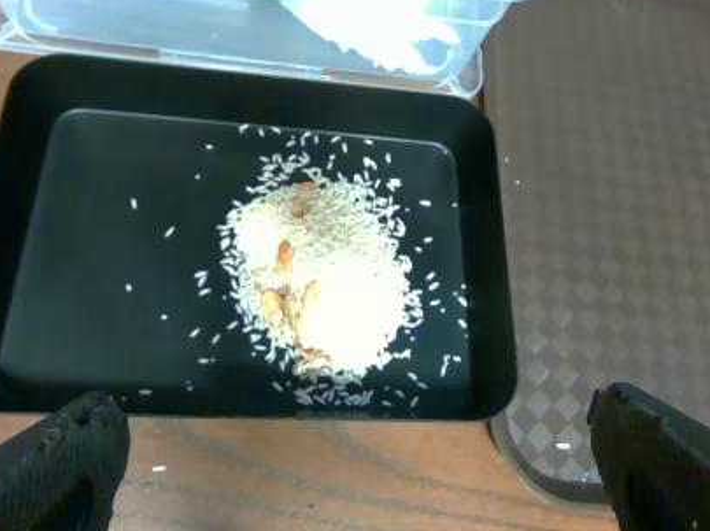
To get my fingers lined up with the black tray seen at (55,335), which way and how far do I move sideways? I need it in mm. 153 millimetres left
How far forward, along the gripper's axis, is the black tray seen at (55,335) from the tips of the jaws? I need it in mm. 163 millimetres
